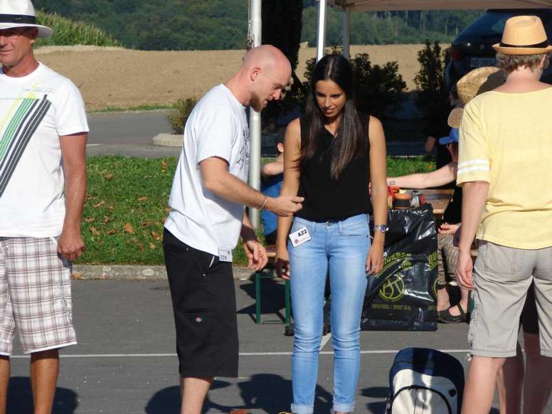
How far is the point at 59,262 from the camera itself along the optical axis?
7824 millimetres

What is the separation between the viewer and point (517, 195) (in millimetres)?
6944

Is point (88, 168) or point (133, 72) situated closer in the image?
point (88, 168)

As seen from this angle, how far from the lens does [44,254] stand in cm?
773

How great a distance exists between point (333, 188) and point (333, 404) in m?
1.11

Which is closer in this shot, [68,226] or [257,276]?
[68,226]

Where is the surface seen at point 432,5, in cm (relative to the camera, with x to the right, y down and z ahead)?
(176, -227, 1853)

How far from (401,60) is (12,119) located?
50478 millimetres

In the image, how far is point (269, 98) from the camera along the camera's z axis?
7.68 m

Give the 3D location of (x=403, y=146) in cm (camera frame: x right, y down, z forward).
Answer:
(224, -106, 2879)

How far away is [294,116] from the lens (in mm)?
37295

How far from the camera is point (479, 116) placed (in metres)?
6.99

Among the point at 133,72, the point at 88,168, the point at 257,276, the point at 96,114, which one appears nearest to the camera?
the point at 257,276

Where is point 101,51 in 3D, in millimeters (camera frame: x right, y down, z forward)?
(-7244, -6470, 68412)

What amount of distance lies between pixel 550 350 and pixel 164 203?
1185cm

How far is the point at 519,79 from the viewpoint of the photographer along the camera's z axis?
703 cm

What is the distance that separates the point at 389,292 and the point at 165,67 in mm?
48000

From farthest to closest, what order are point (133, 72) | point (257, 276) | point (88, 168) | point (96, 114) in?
point (133, 72) → point (96, 114) → point (88, 168) → point (257, 276)

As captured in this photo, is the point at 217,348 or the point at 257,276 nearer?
the point at 217,348

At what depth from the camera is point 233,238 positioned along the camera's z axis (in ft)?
25.3

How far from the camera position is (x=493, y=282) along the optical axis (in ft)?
23.2

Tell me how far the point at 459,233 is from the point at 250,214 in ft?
31.6

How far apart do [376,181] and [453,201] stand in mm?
3819
